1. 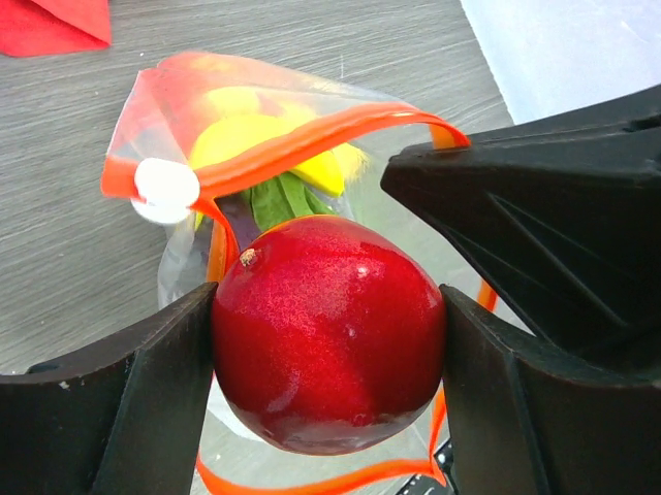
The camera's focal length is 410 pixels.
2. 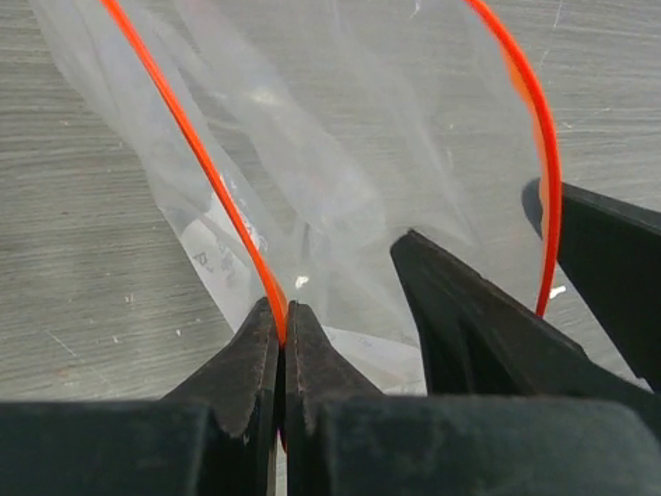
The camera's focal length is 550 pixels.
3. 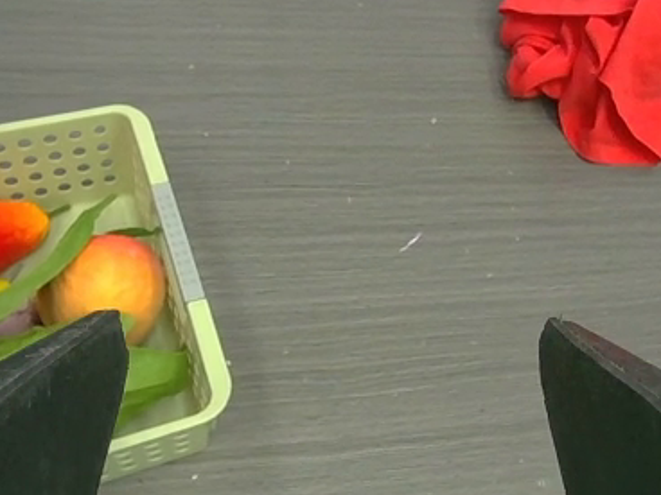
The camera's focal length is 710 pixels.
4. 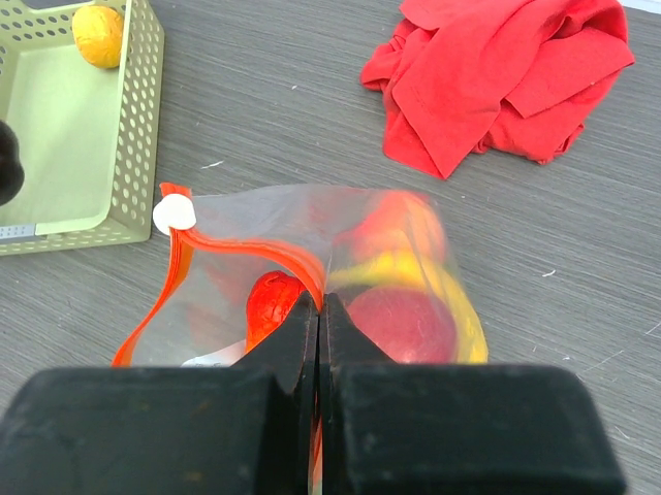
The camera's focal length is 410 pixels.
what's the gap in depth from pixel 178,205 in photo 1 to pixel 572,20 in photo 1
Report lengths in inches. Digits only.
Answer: 15.0
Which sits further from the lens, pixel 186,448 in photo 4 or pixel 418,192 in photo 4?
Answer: pixel 418,192 in photo 4
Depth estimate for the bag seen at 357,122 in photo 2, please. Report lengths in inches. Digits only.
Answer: 15.1
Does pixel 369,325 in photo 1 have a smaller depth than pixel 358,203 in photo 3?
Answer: Yes
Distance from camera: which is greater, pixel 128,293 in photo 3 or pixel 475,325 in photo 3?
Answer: pixel 475,325 in photo 3
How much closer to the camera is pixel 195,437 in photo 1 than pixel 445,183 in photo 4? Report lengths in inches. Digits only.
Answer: 10.8
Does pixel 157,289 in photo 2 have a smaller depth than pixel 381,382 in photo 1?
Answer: No
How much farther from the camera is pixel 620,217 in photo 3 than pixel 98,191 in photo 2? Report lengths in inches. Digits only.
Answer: 10.6
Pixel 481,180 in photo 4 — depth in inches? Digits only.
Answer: 15.2
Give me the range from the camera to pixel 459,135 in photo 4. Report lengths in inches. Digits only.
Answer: 14.4
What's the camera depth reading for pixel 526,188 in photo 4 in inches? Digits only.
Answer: 15.0
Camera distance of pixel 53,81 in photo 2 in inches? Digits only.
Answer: 10.8
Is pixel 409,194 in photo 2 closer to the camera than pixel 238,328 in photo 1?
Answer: No
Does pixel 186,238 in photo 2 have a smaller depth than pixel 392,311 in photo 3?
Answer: Yes
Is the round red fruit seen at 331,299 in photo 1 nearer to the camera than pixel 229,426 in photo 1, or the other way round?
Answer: round red fruit seen at 331,299 in photo 1
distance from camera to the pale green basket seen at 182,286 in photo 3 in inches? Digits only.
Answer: 14.7
